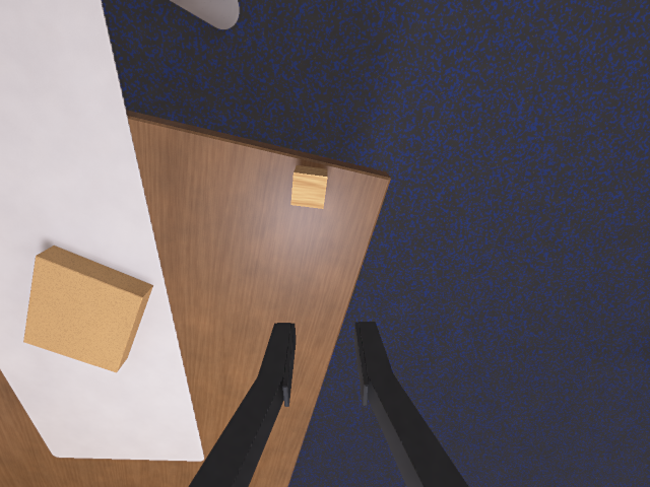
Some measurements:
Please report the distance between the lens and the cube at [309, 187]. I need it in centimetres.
26.0 centimetres, roughly.

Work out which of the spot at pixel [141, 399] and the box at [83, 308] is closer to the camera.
It's the box at [83, 308].

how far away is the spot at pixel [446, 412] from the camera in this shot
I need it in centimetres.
Close to 144.6 centimetres.

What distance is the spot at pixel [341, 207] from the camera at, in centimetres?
The spot at pixel [341, 207] sits about 29.9 centimetres away.

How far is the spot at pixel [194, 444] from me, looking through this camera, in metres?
I'd say 0.472 metres.

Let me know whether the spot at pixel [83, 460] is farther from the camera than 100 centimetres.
no

